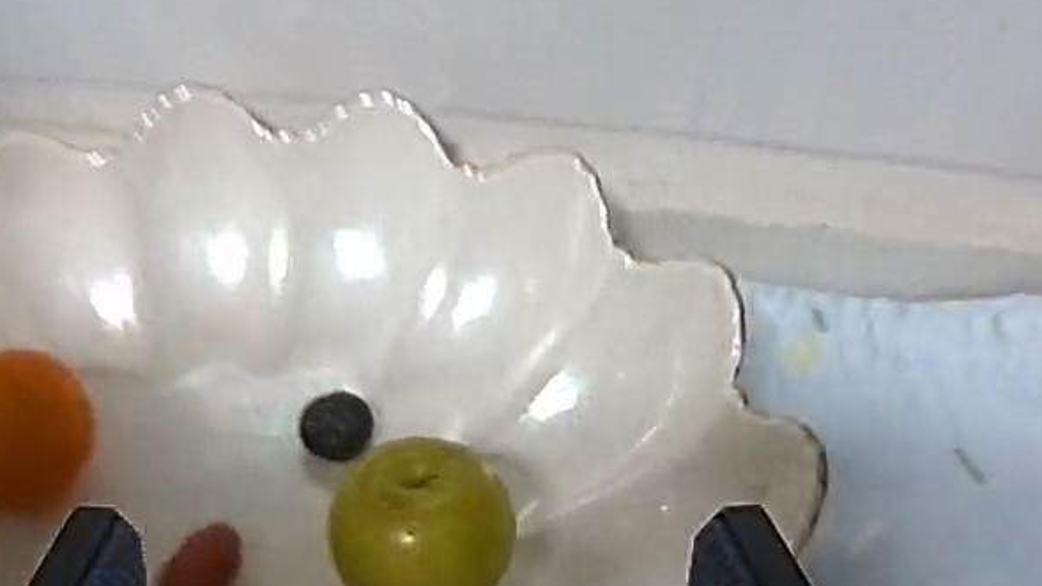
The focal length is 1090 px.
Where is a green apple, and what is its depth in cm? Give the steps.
Position in the image: (425, 524)
Opposite edges: (329, 531), (515, 531)
Apparent span = 515 − 329 = 186 px
Real span ≈ 4.6 cm
Depth = focal length × real span / apparent span = 1090 × 4.6 / 186 = 27.0 cm
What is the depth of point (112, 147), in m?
0.34
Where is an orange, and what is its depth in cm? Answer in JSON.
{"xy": [23, 420], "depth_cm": 28.4}
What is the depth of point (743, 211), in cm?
35.8
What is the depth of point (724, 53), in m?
0.34
